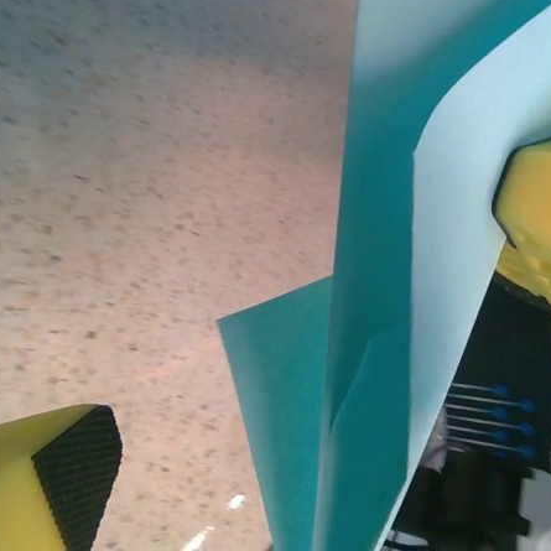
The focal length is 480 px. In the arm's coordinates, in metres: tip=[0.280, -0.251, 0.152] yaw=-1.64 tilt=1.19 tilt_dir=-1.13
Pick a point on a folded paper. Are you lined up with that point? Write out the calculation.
Folded paper: at (426, 204)
Spot straight below the gripper: (334, 430)
Gap right in the picture ≈ -0.003 m
Gap up in the picture ≈ 0.042 m
Picture right, in the arm's axes = (cos(yaw), sin(yaw)) = (cos(-1.64), sin(-1.64)) = (-0.069, -0.998)
Picture up, in the arm's axes = (-sin(yaw), cos(yaw)) = (0.998, -0.069)
Move = gap right × picture right + gap up × picture up = -0.003 × (-0.069, -0.998) + 0.042 × (0.998, -0.069) = (0.042, 0.000) m
Target = tip + move = (0.280, -0.251) + (0.042, 0.000) = (0.322, -0.251) m
Length of the move = √(0.042² + 0.000²) = 0.042 m
Lined up (within 0.02 m)? 0.042 ≥ 0.02, so no
